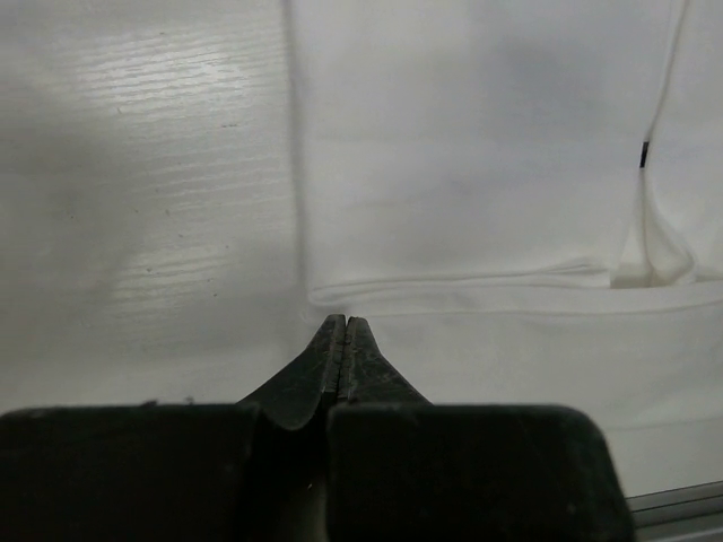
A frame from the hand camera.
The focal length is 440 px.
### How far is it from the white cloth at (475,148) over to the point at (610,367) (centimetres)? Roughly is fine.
Approx. 11 cm.

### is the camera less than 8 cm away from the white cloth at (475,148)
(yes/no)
No.

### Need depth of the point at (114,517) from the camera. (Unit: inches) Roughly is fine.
Approx. 1 in.

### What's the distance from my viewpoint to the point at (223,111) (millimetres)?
Approx. 146 mm.

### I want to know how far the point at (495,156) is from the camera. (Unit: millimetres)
Approx. 158 mm.

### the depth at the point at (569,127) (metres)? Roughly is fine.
Approx. 0.16 m.

